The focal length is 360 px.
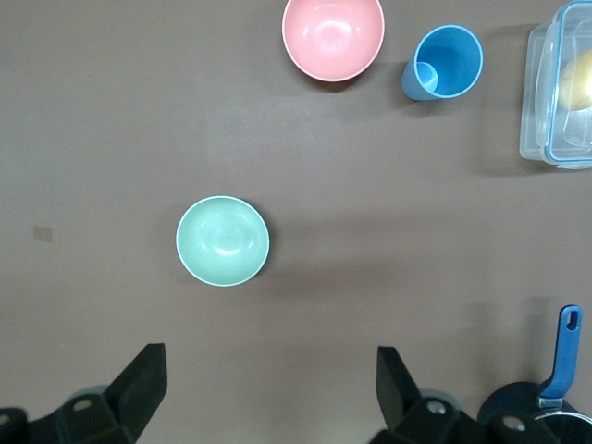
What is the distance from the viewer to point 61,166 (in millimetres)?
552

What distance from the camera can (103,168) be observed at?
1.816 ft

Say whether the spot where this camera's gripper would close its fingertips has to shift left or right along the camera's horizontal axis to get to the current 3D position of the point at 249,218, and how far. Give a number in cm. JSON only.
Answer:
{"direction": "left", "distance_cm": 6.5}

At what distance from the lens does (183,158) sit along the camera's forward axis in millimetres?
552

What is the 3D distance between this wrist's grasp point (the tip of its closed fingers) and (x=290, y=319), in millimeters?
444

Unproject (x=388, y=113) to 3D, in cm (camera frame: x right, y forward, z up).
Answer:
(13.5, 53.9, 16.6)

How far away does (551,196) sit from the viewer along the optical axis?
1.841 ft

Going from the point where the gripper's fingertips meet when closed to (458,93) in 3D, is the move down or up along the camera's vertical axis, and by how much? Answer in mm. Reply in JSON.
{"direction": "up", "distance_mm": 220}

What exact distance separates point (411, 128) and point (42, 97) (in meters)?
0.560

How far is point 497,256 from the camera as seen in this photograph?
1.895 feet

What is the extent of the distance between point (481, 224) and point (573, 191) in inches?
5.96

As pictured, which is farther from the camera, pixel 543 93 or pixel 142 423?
pixel 543 93

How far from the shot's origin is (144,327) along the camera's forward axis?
59.8 cm

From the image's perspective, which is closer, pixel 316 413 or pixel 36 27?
pixel 36 27

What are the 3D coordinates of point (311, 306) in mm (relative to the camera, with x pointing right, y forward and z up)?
(21, 592, -137)

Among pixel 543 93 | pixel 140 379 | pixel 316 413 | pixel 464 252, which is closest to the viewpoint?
pixel 140 379

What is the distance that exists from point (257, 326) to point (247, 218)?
184 mm

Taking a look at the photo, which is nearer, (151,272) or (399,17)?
(399,17)

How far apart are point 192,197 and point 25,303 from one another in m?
0.339

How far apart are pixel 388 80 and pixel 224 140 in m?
0.263

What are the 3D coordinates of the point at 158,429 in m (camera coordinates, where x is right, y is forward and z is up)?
(-0.249, 0.631, -0.367)

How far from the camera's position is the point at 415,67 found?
1.451 ft

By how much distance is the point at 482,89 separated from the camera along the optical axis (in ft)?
1.750

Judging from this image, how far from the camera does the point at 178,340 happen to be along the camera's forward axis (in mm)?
602

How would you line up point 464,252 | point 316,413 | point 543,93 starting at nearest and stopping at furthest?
point 543,93 < point 464,252 < point 316,413

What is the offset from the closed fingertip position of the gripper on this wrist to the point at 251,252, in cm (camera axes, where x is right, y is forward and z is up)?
(-6.3, 40.0, 1.5)

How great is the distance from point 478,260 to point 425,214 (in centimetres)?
12.0
